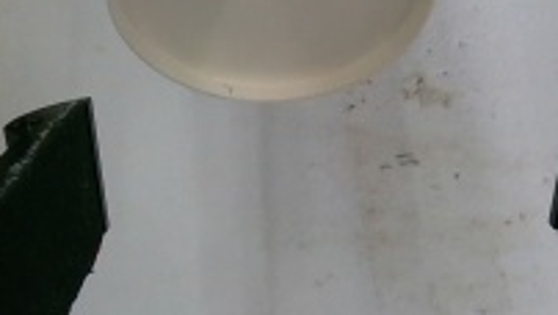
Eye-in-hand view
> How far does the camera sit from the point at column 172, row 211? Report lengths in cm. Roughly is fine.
Roughly 23cm from the viewpoint.
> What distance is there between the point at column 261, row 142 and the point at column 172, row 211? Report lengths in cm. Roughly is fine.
About 4cm, straight-line.
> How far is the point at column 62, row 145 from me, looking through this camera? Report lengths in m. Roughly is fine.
Roughly 0.09m from the viewpoint.
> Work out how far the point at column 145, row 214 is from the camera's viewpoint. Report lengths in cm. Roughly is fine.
About 22cm.
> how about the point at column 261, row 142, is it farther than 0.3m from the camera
no
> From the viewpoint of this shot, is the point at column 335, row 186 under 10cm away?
no
